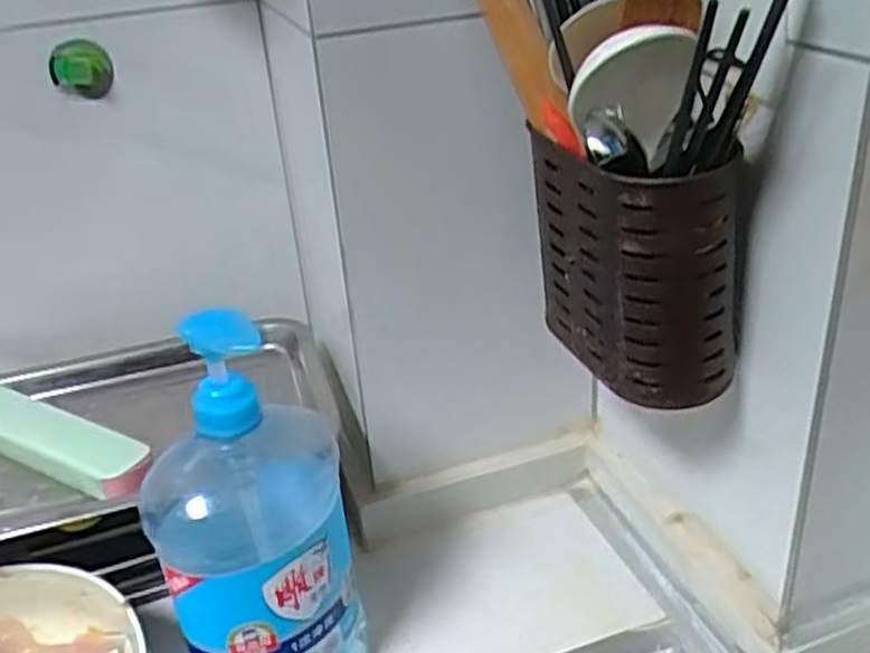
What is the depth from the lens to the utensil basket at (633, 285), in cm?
51.6
